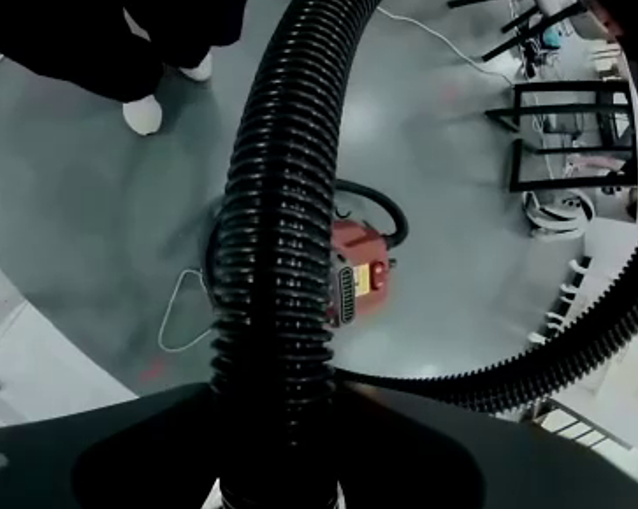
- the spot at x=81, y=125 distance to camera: 543 mm
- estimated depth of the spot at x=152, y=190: 679 mm
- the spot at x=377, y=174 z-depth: 1003 mm
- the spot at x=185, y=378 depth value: 829 mm
